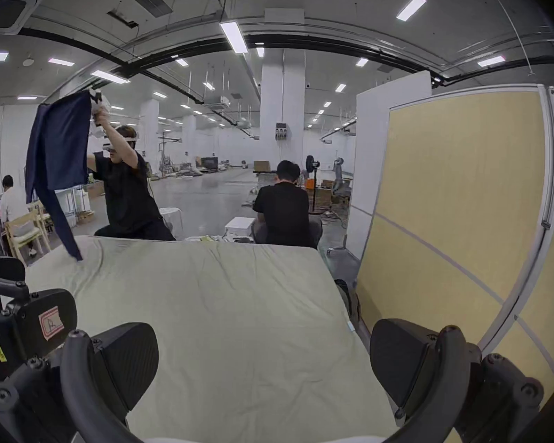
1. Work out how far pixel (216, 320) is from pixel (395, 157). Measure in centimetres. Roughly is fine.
approx. 118 centimetres
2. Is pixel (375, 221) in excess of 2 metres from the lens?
no
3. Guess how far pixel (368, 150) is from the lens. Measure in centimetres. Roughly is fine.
approx. 170 centimetres
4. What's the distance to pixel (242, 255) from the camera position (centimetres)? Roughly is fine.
approx. 109 centimetres
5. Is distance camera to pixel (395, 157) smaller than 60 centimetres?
no
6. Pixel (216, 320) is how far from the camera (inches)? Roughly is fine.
approx. 24 inches
